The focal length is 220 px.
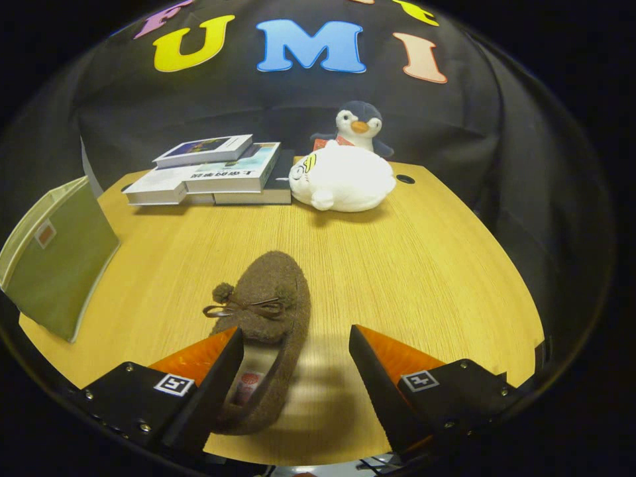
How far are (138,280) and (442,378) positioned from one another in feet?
1.25

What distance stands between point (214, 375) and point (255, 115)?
2.489 ft

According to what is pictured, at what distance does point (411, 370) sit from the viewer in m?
0.08

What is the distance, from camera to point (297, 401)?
0.15 m

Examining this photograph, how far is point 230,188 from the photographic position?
37.2 centimetres

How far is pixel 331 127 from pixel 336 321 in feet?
2.16

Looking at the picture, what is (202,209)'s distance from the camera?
1.270ft

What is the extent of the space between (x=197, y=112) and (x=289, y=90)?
1.067 ft

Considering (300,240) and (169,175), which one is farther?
(169,175)

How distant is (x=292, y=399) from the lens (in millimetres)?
154

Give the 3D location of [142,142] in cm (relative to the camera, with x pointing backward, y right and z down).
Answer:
(-55.4, -66.2, -44.8)

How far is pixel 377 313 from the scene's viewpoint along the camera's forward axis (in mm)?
236

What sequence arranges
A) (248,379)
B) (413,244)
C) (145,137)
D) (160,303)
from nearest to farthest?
(248,379) → (160,303) → (413,244) → (145,137)

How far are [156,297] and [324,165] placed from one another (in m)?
0.35

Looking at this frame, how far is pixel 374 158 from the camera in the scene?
14.16 inches

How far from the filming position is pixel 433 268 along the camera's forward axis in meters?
0.29

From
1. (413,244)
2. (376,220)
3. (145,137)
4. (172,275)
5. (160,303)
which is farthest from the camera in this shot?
(145,137)

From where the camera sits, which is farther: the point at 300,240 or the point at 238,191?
the point at 238,191

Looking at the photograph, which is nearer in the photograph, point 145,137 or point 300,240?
point 300,240

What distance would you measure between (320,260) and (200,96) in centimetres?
73.5

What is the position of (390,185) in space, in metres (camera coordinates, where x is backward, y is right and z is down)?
(-0.354, 0.127, -0.105)

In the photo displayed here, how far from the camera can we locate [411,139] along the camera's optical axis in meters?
0.61

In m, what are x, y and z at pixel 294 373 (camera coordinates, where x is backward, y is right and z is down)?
(-0.178, -0.020, 0.156)
